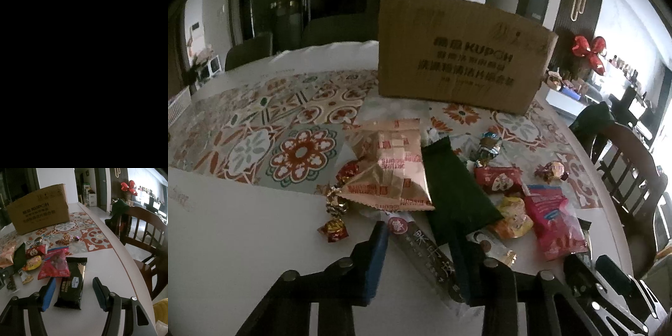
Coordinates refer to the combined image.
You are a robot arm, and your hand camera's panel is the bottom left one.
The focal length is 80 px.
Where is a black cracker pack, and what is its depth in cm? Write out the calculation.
Location: (73, 281)
Opposite edges: (61, 280), (83, 283)
Span in the image = √((83 − 61)² + (283 − 280)²) = 22 px
Real span ≈ 3.4 cm
Depth = focal length × real span / span in the image = 80 × 3.4 / 22 = 12.4 cm
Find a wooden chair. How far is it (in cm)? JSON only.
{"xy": [139, 242], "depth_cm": 31.8}
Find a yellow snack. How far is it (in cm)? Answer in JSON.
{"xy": [33, 263], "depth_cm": 14.4}
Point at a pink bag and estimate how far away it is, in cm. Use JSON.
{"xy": [55, 265], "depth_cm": 13.4}
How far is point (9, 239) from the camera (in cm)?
29.7
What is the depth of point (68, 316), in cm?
9.3
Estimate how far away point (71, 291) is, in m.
0.110
